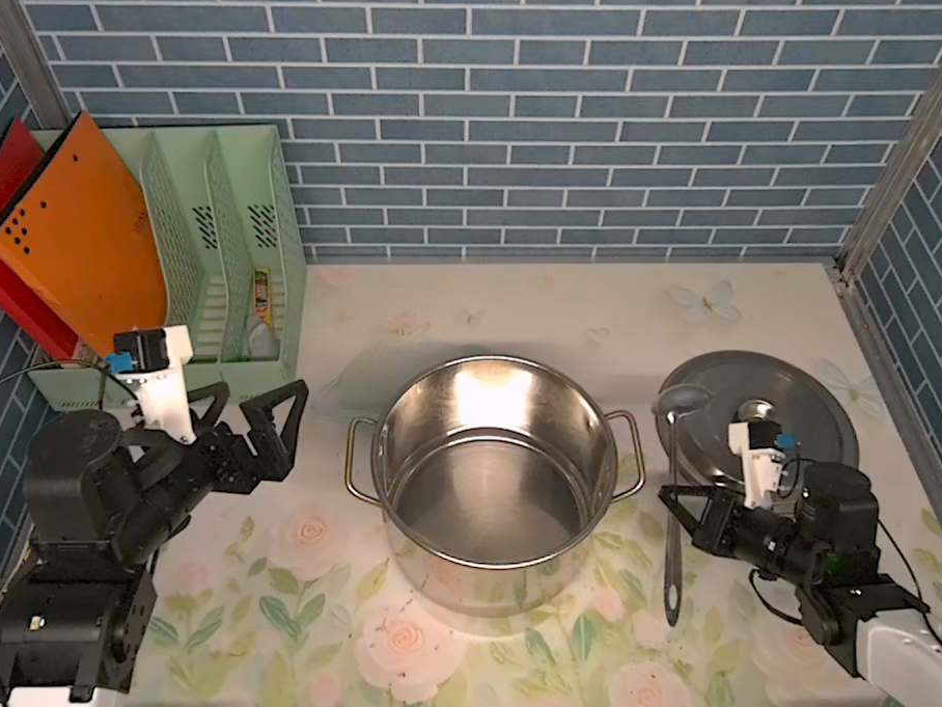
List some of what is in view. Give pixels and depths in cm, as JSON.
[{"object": "red folder", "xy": [19, 153], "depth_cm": 91.7}]
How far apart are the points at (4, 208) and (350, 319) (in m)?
0.475
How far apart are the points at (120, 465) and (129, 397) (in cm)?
7.9
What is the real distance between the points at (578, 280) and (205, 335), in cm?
57.9
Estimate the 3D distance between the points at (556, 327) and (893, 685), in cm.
65.3
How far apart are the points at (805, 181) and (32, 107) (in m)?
1.099
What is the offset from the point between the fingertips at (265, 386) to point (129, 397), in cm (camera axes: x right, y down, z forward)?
-7.0, -0.1, -11.8
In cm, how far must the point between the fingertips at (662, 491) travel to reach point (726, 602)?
16.1
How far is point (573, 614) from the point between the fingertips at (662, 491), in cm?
17.4
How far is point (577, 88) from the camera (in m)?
1.027
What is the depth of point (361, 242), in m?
1.241
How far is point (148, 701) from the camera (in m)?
0.816
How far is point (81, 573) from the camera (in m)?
0.505
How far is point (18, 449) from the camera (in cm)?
96.7
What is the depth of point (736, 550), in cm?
76.7
